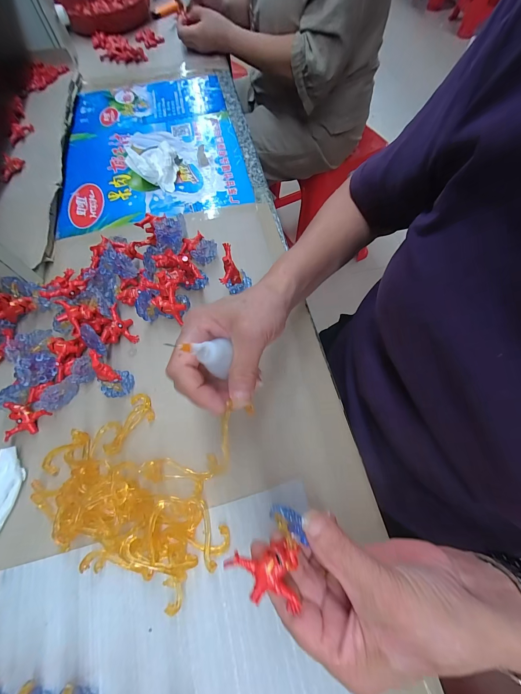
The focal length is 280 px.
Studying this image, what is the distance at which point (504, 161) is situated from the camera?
6.08 inches

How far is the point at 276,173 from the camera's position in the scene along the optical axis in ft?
2.66

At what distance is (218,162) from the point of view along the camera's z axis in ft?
1.52

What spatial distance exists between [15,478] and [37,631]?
123mm

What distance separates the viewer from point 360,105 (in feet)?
2.40

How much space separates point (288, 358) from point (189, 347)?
0.16m

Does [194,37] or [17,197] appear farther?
[194,37]

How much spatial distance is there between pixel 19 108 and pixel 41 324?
16.99 inches

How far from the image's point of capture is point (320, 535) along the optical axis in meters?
0.17

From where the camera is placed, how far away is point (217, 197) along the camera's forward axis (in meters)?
0.43

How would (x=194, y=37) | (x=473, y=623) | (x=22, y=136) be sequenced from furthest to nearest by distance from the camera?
(x=194, y=37), (x=22, y=136), (x=473, y=623)

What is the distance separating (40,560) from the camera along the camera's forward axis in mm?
240

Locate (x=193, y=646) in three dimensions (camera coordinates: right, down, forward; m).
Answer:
(-0.051, 0.231, 0.215)

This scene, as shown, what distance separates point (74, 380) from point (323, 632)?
0.972 ft

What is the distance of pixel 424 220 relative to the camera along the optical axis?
0.21 metres

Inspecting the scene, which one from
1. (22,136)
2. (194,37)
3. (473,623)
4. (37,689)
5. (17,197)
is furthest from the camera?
(194,37)

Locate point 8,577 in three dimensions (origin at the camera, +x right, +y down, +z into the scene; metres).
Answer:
(-0.217, 0.199, 0.239)

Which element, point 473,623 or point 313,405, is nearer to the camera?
point 473,623

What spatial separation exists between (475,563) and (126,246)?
44.1cm

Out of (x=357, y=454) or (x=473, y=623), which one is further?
(x=357, y=454)

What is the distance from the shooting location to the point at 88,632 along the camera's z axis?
221mm

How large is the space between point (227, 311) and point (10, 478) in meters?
0.27

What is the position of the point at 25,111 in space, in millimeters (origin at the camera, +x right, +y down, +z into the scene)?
(-408, -411, 484)
